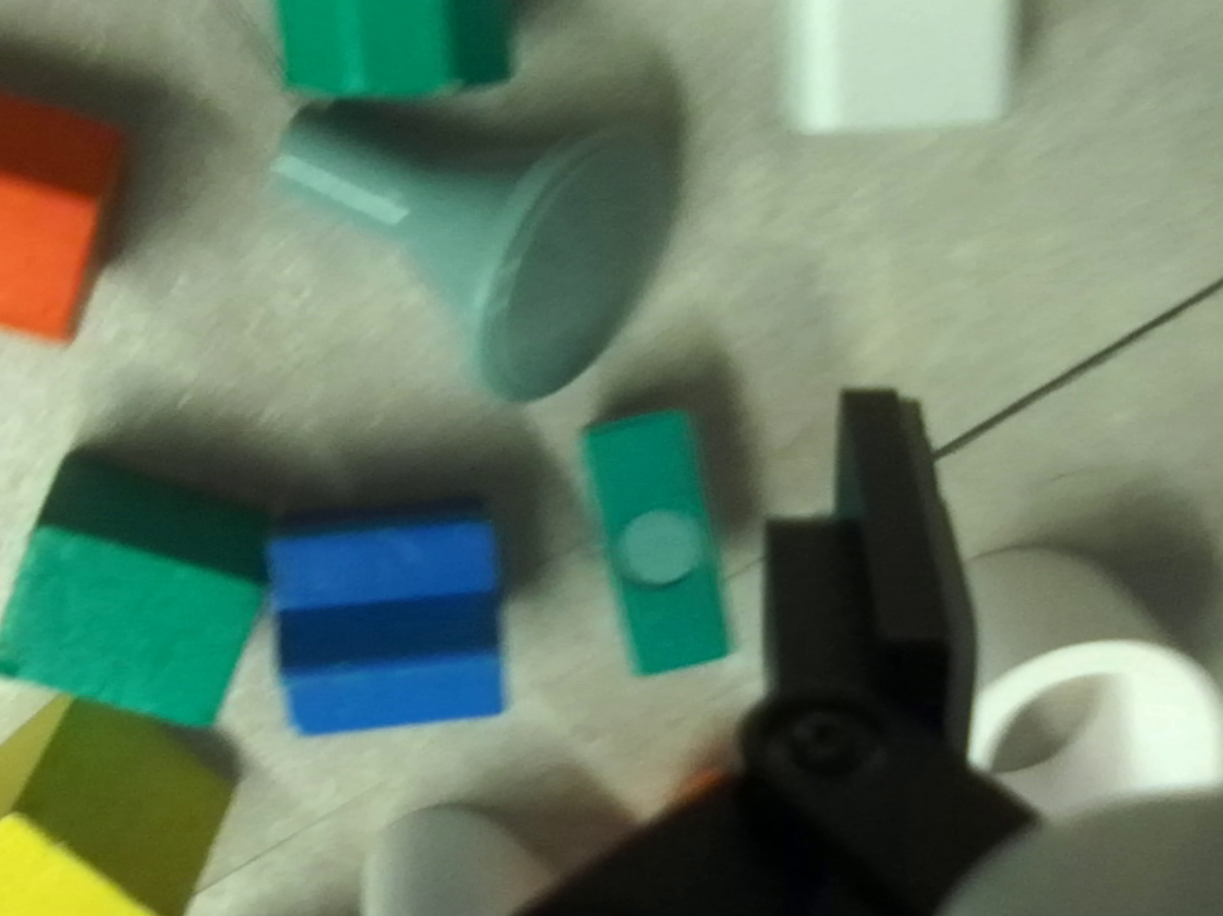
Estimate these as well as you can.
What's the grasp width for the blue block at (385, 578)?
=> 4.0 centimeters
From this vantage point, how far off is the blue block at (385, 578)?
=> 29.0 centimeters
